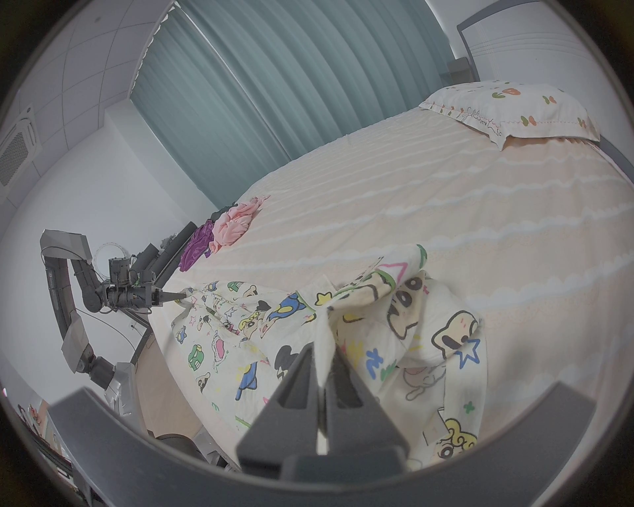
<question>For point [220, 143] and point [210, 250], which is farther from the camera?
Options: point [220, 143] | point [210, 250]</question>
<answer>point [220, 143]</answer>
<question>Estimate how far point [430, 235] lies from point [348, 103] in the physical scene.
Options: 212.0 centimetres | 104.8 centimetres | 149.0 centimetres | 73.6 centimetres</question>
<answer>149.0 centimetres</answer>
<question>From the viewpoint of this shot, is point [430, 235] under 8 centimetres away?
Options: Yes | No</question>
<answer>No</answer>
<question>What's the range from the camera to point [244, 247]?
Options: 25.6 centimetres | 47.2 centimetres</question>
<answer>47.2 centimetres</answer>
